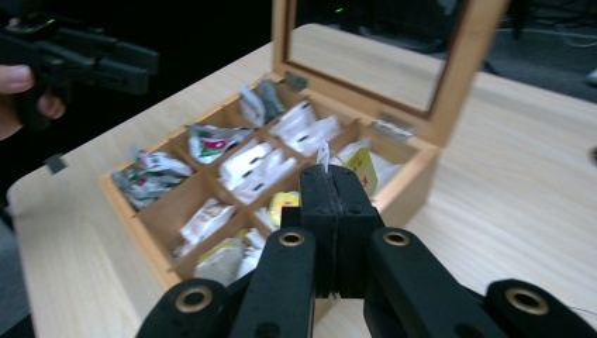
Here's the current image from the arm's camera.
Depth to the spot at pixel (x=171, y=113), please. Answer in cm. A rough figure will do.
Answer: It's about 49cm away.
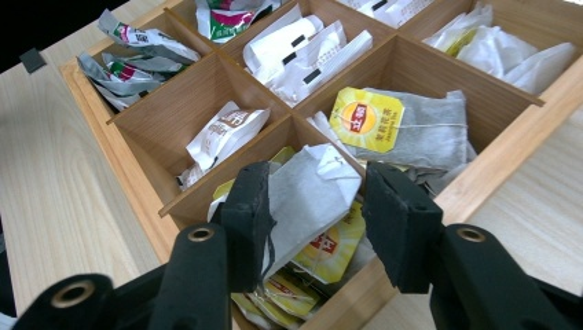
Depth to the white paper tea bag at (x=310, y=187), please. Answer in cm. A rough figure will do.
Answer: It's about 11cm away.
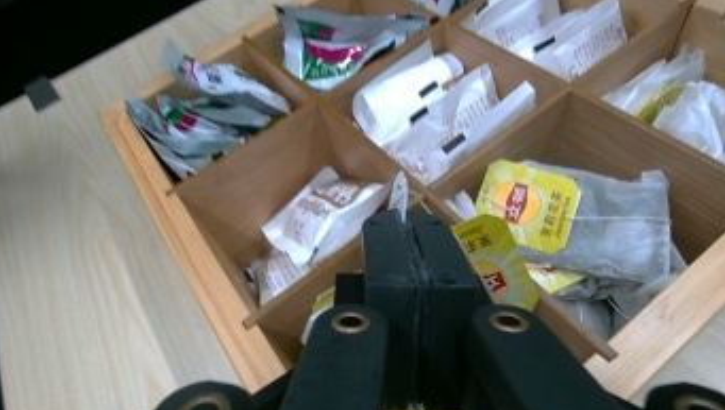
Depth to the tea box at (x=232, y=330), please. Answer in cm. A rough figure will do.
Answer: It's about 14cm away.
